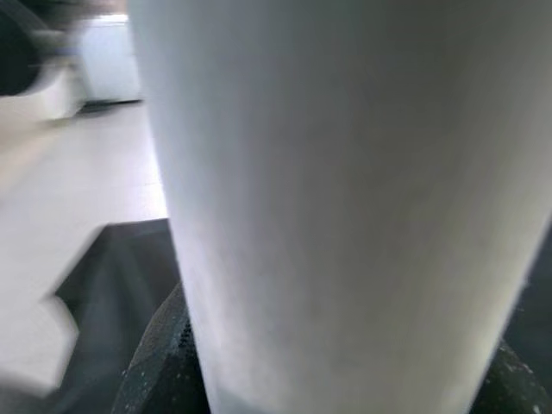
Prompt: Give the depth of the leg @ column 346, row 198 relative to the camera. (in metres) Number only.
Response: 0.045

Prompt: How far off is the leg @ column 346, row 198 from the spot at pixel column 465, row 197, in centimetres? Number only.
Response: 1.5

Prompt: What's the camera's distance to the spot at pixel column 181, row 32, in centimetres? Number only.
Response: 4.1

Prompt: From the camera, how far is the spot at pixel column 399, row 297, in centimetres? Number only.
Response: 5.0

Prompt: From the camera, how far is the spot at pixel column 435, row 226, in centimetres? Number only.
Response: 4.6

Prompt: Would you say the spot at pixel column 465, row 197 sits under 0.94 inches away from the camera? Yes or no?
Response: no

